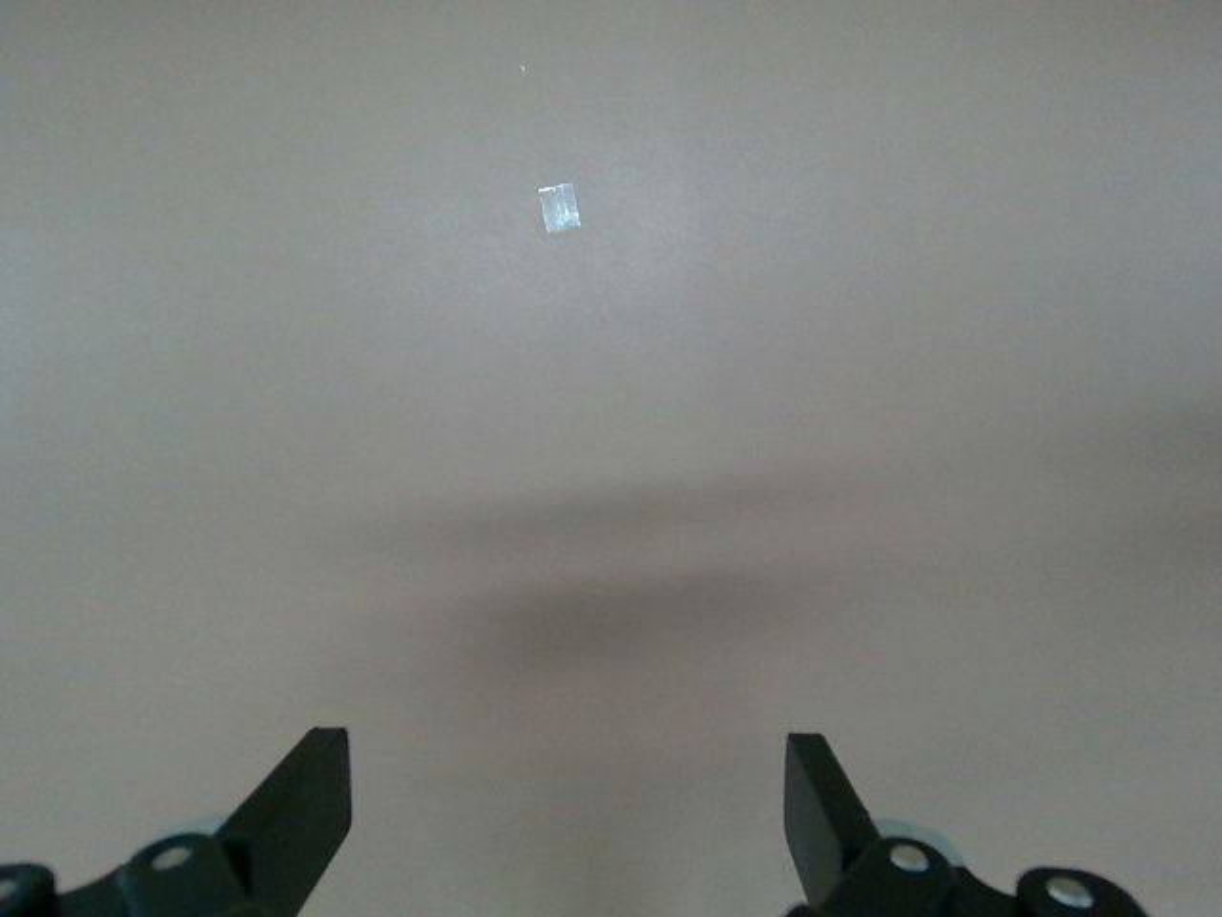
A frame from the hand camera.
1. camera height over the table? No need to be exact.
53 centimeters.
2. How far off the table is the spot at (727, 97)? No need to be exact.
0 centimeters.
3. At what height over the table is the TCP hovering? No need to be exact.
38 centimeters.
